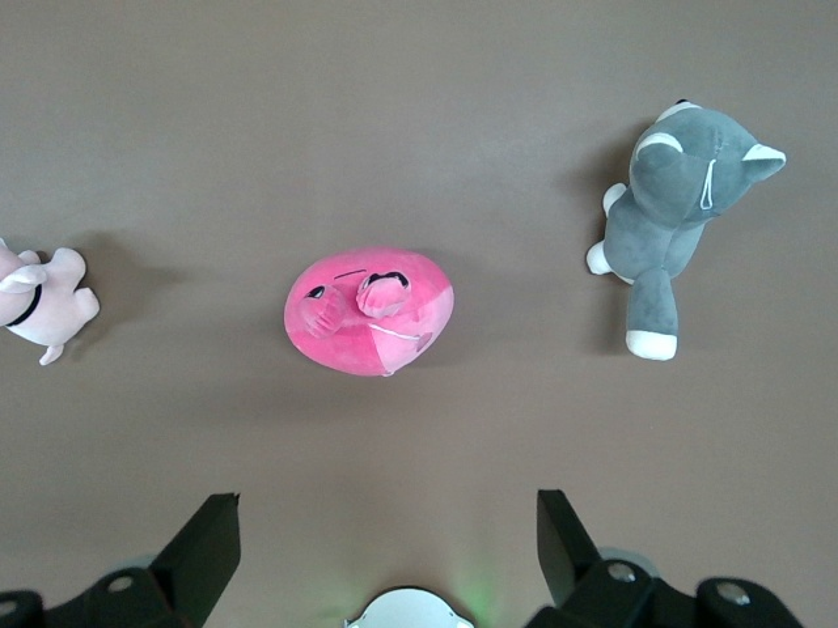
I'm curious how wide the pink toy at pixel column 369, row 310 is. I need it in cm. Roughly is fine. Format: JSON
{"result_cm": 18}
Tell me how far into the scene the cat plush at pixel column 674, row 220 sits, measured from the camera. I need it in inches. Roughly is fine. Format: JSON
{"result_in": 20}
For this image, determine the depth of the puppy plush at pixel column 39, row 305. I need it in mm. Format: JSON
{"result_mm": 584}
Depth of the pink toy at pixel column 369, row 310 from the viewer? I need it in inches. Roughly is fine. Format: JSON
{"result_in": 18}
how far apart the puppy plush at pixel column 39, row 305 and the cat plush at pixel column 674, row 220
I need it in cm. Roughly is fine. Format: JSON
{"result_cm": 71}
